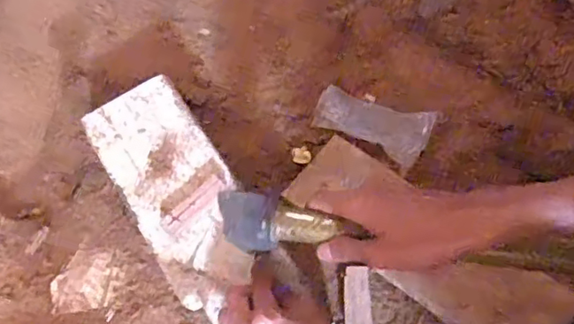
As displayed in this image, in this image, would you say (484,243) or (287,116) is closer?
(484,243)

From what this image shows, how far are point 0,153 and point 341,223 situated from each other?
45.1 centimetres

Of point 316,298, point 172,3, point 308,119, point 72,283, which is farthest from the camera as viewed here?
point 172,3

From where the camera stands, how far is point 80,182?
2.322 ft

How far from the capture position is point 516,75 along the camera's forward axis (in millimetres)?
756

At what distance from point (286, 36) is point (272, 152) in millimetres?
177

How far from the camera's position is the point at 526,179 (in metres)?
0.692

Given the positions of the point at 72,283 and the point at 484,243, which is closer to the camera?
the point at 484,243

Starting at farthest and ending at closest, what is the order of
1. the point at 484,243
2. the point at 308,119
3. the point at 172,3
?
1. the point at 172,3
2. the point at 308,119
3. the point at 484,243

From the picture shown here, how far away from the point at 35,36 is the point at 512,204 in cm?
63.5

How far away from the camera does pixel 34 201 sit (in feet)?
2.269

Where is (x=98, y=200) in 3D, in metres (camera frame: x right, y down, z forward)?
(-0.222, 0.045, 0.696)

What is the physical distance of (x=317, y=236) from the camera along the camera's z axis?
522 millimetres

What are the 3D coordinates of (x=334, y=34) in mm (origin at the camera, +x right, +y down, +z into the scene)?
(62, -167, 794)

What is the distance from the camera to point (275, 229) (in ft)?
1.721

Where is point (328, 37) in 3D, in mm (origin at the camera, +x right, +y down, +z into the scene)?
(53, -161, 788)

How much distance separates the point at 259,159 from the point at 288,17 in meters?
0.219

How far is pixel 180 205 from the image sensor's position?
0.621m

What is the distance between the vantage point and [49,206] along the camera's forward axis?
0.690m

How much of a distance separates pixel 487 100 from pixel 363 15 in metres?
0.196

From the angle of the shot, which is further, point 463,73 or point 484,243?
point 463,73

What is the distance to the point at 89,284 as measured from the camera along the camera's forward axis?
65.4 centimetres

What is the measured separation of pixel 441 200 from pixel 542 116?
0.325 m
